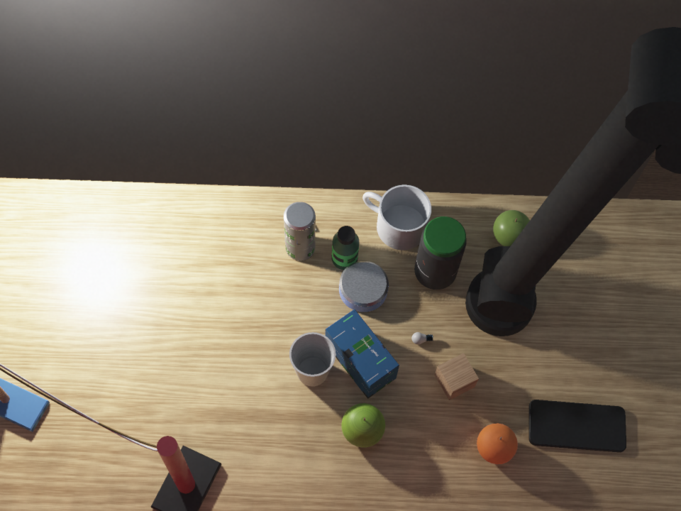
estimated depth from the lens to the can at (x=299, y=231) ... 178cm
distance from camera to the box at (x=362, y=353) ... 176cm
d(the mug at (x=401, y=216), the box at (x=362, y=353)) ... 30cm
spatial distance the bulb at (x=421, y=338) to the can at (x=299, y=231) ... 28cm
